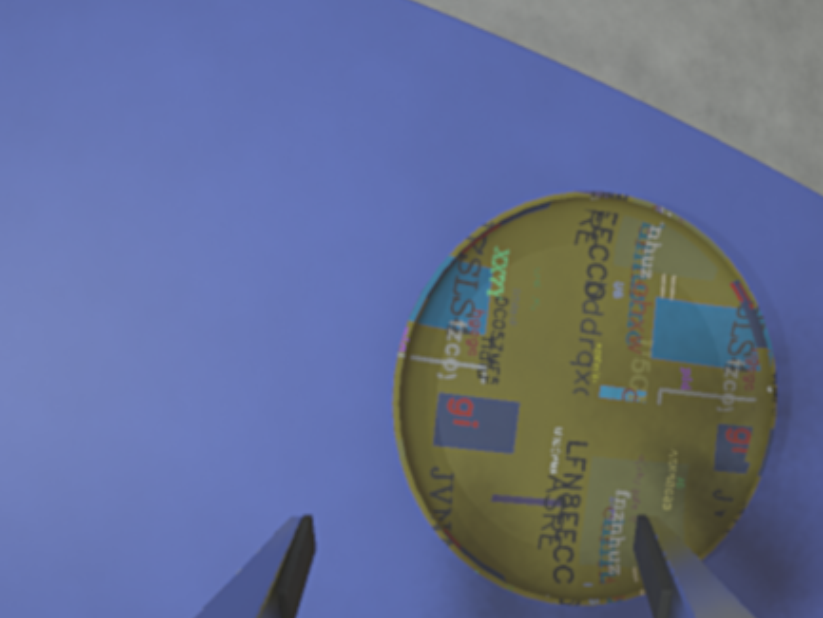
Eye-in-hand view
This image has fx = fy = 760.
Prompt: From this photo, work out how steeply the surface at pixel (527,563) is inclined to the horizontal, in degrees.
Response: 27

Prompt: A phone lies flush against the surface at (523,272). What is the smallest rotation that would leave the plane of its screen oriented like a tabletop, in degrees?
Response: 0

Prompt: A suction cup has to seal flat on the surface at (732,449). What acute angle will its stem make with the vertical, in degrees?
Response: 26

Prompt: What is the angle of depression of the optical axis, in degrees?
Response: 80

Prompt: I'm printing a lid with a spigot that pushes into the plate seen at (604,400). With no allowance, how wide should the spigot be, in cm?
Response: 17

